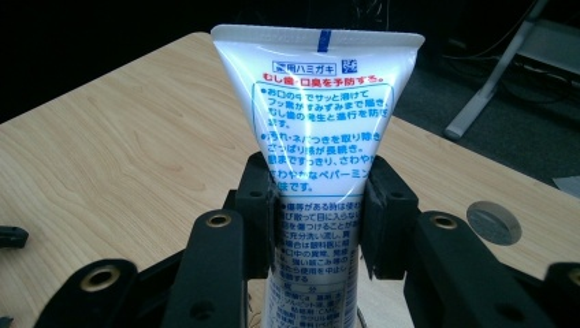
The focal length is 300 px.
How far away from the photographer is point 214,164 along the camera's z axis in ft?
1.125

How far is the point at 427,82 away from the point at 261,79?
67.60 inches

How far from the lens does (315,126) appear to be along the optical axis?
0.274 feet

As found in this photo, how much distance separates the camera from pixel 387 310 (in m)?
0.241

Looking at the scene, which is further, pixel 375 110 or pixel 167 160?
pixel 167 160

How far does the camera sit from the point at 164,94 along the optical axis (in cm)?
42.8

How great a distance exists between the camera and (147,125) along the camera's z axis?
1.268ft

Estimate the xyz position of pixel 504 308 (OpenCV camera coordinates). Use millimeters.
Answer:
(35, 24, 48)

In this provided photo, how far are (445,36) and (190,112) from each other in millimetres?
1526

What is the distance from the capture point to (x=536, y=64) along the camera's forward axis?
163.9 cm

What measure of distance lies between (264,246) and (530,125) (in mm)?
1749

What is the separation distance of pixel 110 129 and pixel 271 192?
0.380 metres

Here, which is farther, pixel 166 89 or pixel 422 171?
pixel 166 89

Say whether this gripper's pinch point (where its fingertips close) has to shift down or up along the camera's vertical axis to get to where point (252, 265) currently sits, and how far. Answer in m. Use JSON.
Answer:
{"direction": "down", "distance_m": 0.021}

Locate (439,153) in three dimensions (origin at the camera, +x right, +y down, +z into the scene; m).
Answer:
(0.179, -0.012, 0.352)

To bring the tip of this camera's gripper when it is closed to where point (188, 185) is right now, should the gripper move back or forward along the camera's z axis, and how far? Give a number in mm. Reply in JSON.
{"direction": "forward", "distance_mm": 212}

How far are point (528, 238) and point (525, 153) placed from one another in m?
1.275

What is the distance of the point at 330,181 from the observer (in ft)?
0.277

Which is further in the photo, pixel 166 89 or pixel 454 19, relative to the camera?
pixel 454 19

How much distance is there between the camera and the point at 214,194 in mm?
316

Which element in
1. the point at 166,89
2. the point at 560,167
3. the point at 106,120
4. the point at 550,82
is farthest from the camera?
the point at 550,82

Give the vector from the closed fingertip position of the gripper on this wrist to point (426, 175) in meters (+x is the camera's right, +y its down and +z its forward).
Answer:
(0.144, 0.007, 0.219)

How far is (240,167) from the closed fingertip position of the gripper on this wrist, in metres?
0.237

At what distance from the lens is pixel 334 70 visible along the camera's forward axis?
3.24 inches

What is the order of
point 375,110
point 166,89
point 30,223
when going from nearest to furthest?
point 375,110 < point 30,223 < point 166,89

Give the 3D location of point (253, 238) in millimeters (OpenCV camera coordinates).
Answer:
(-9, 19, 77)

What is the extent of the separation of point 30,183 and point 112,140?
0.094m
